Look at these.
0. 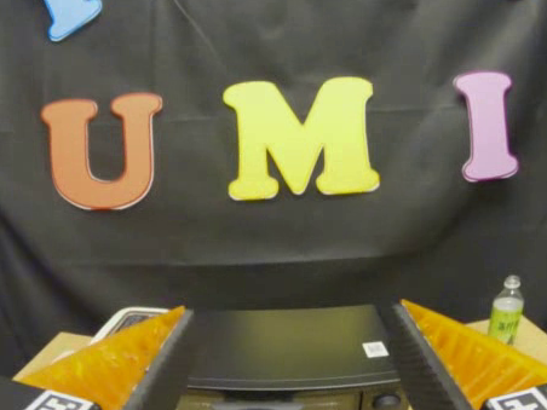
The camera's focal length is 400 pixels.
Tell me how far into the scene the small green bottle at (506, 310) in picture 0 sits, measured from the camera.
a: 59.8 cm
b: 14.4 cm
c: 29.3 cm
a
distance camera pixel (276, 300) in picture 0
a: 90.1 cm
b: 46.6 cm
a
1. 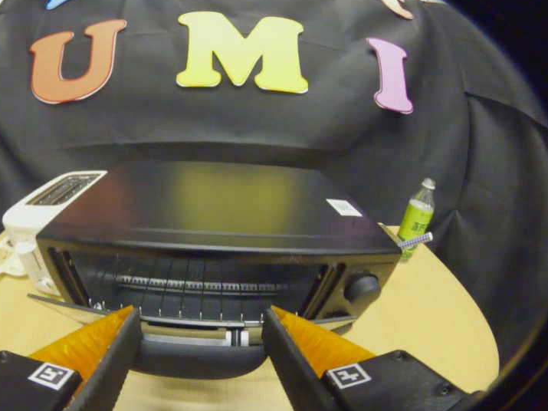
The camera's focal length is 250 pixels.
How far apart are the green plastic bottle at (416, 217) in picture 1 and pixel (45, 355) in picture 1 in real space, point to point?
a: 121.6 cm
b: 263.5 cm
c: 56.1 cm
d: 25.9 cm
c
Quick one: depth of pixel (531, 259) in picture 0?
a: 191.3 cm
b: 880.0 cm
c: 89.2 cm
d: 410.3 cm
c
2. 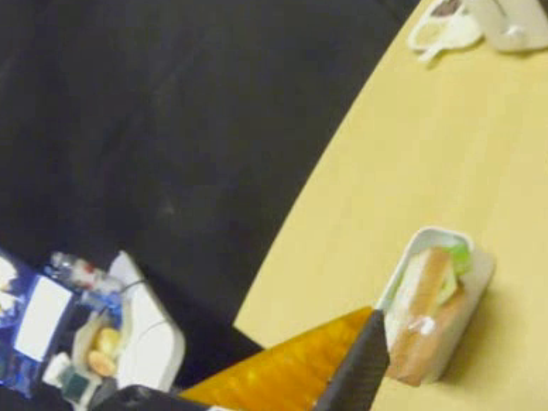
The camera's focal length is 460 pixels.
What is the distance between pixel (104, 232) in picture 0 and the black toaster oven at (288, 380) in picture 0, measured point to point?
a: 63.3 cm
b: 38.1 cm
a
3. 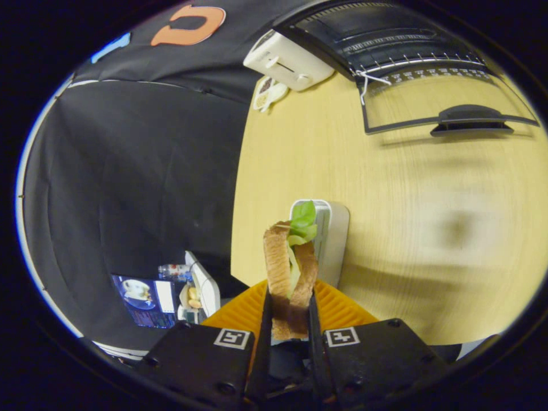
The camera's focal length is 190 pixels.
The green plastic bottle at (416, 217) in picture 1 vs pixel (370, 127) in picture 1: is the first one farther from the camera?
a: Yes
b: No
b
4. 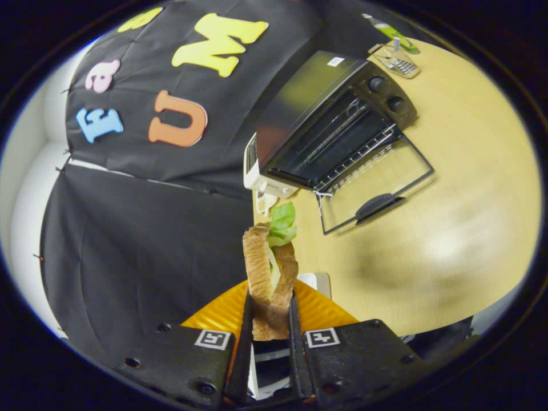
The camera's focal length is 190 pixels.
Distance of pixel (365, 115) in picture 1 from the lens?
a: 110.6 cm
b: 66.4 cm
b
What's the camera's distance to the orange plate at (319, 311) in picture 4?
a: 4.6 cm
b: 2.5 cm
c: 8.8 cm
c
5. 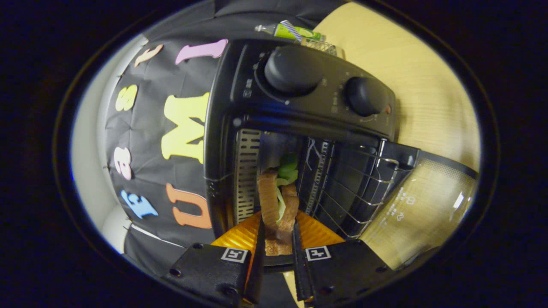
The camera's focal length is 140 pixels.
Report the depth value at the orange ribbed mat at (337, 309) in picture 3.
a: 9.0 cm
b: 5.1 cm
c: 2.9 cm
a
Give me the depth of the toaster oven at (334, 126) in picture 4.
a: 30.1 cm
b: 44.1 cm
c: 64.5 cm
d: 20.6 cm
a
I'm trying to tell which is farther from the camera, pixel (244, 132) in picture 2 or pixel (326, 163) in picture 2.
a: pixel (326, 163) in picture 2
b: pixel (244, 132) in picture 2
b
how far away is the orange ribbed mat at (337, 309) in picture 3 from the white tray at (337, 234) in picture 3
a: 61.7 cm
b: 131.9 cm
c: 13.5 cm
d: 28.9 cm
c
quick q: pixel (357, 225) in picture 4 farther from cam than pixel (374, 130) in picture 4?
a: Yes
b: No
a
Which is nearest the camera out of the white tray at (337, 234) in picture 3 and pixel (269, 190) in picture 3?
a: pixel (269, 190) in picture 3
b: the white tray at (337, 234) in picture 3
b
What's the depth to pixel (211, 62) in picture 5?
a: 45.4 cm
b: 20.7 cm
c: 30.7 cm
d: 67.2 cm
a
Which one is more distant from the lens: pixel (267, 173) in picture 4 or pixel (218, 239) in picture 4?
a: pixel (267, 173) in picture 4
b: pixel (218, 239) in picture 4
b
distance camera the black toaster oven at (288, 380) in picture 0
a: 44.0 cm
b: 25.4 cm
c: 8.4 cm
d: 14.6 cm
a
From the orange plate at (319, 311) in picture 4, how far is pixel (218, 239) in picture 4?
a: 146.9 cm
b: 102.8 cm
b
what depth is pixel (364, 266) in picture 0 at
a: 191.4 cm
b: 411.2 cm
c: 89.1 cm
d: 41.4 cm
c
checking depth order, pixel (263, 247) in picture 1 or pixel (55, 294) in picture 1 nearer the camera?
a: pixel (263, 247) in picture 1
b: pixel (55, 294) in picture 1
a
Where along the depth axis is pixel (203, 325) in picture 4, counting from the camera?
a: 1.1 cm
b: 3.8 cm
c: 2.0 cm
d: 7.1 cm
d
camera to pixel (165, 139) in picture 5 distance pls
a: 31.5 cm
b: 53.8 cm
b
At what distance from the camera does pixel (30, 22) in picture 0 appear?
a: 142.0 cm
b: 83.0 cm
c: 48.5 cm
b
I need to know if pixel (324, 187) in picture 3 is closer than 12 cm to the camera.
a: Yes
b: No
b
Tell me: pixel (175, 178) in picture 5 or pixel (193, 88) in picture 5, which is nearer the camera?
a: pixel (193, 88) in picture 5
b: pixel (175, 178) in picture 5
a
